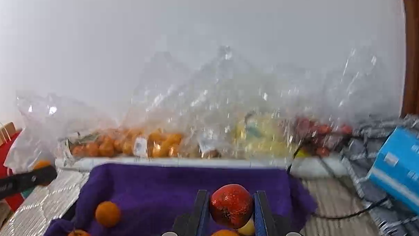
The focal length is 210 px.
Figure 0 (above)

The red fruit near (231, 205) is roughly 2.4cm across.
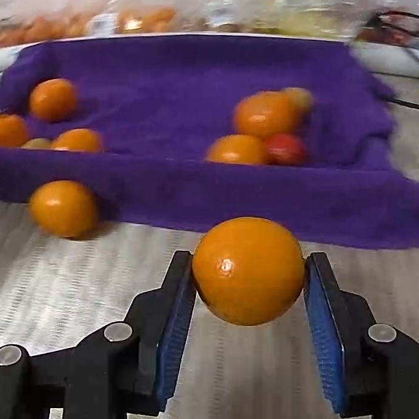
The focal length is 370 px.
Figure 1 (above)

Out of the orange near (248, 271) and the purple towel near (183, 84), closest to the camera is the orange.
